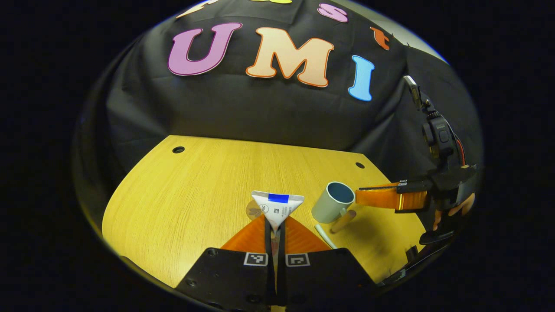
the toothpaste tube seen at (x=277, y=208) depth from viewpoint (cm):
12.5
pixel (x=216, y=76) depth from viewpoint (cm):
40.4
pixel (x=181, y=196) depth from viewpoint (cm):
30.1
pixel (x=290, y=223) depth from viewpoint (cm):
12.1
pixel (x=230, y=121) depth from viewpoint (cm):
54.8
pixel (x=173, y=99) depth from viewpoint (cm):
41.6
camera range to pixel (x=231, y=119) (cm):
54.0
